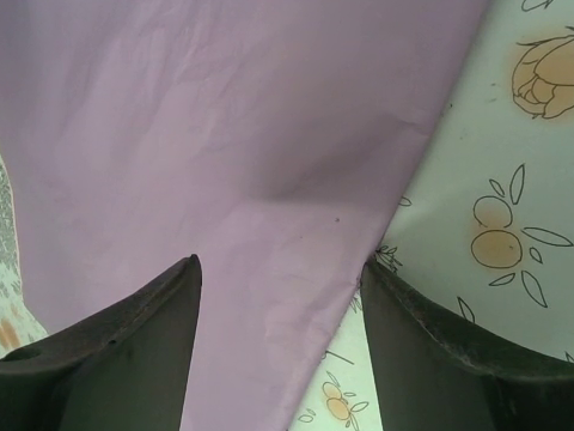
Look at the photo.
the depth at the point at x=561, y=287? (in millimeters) 112
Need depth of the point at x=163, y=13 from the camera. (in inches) 6.8
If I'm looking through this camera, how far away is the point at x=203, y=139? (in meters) 0.177
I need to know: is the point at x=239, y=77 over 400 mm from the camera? nope
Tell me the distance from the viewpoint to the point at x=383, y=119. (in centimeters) 12.7
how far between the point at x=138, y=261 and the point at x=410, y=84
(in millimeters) 173
